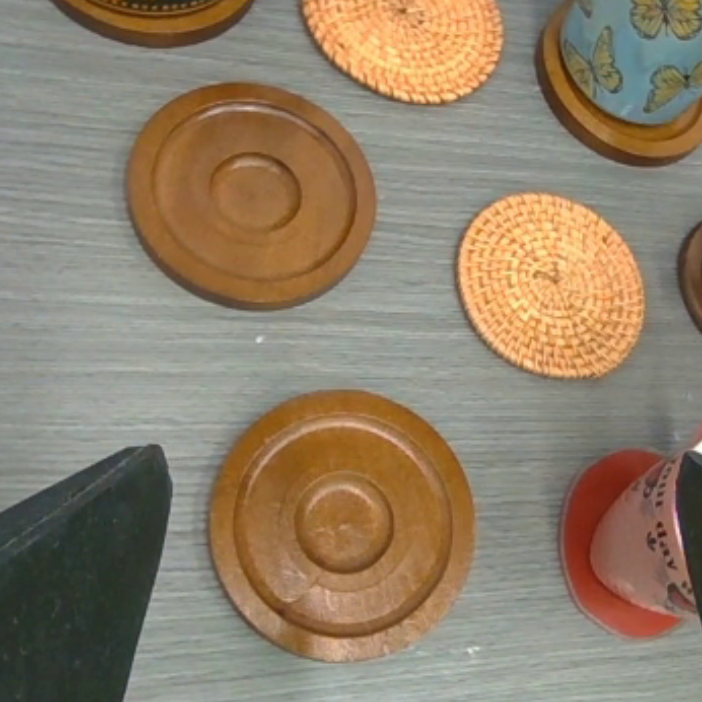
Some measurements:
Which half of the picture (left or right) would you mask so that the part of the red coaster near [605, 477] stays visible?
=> left
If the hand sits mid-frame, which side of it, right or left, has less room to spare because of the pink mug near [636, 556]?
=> right
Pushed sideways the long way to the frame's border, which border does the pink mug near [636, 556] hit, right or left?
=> left
